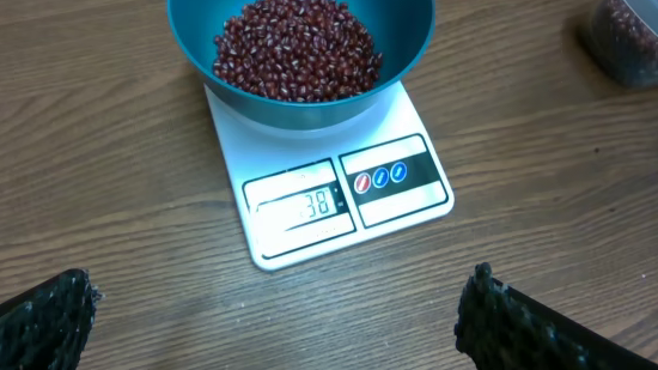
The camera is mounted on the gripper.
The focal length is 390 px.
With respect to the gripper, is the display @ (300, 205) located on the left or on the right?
right
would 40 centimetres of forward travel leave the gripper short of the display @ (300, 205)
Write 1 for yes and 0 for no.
0
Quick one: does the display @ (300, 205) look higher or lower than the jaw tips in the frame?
higher
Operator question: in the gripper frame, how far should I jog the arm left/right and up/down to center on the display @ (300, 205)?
right: 1.2 centimetres, down: 7.9 centimetres
